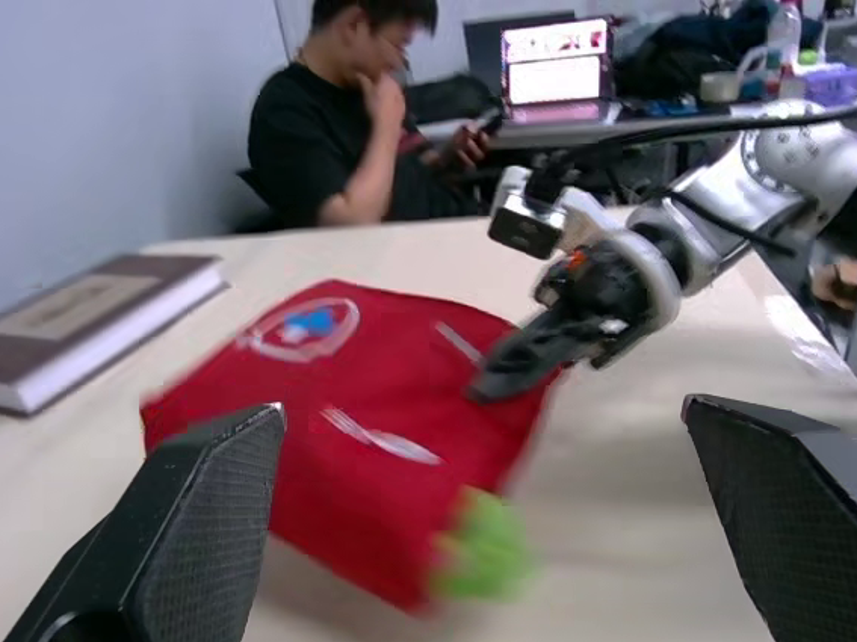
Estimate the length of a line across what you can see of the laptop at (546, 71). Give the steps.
Real size ≈ 25.0 cm
Opposite edges: (501, 73), (612, 69)
Size in pixels = √((612 − 501)² + (73 − 69)²) = 111 px
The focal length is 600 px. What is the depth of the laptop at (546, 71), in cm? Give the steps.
Depth = focal length × real size ÷ size in pixels = 600 × 25.0 ÷ 111 = 135.1 cm
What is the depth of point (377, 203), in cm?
97.4
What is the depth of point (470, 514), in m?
0.248
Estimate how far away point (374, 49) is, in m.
0.983
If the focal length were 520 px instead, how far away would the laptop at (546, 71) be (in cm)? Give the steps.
Depth = focal length × real size ÷ size in pixels = 520 × 25.0 ÷ 111 = 117.1 cm
